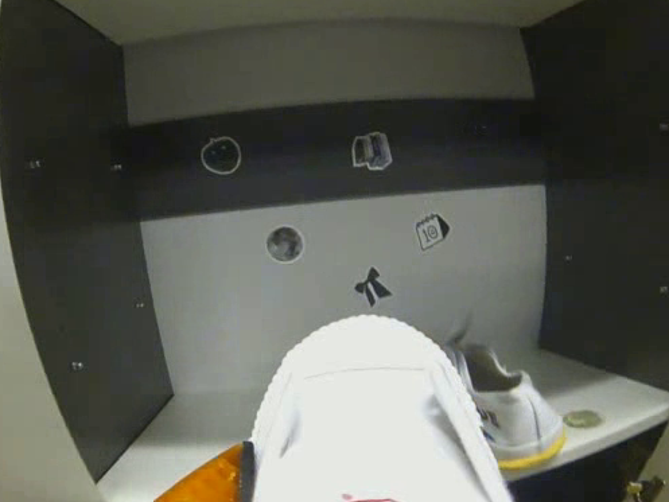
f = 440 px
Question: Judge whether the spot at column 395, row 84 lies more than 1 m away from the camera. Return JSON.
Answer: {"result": false}

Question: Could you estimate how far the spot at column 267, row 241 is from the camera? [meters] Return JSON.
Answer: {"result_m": 0.44}

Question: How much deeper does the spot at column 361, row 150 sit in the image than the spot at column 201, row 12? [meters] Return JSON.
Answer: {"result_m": 0.10}

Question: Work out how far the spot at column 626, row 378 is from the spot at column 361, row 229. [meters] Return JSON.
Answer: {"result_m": 0.35}

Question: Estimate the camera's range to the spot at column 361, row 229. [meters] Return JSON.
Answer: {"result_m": 0.46}

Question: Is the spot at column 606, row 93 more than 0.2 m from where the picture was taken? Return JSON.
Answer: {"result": true}

